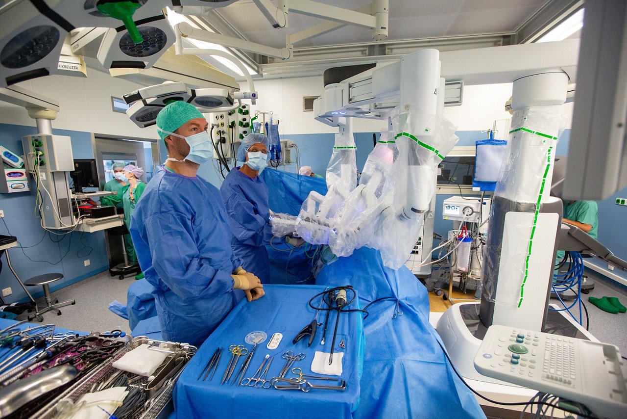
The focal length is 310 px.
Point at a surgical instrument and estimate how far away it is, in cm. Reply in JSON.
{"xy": [304, 385], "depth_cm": 98.6}
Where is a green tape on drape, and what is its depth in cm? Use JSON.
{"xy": [420, 143], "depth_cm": 131.1}
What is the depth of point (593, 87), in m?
0.618
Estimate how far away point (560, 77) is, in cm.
128.4
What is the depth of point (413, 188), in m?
1.355
